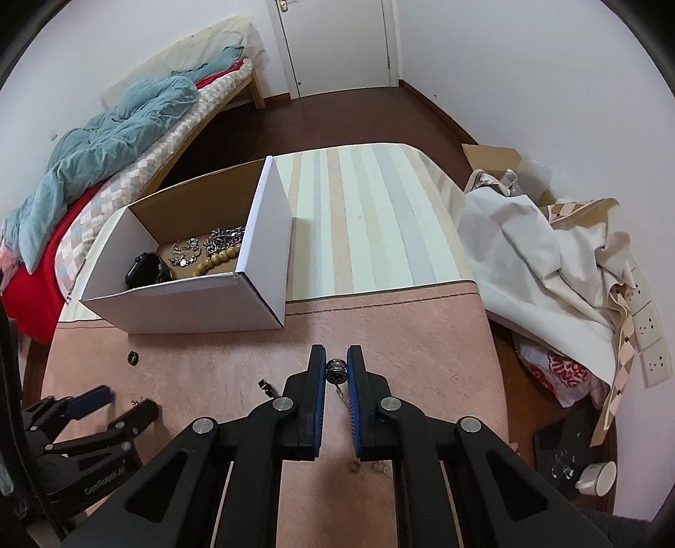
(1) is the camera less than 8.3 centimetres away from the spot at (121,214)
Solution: No
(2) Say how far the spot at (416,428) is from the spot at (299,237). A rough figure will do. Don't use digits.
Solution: Twenty centimetres
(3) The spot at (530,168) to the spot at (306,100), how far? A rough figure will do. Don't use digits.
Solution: One hundred eighty-six centimetres
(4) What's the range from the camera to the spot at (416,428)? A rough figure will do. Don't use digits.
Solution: Six centimetres
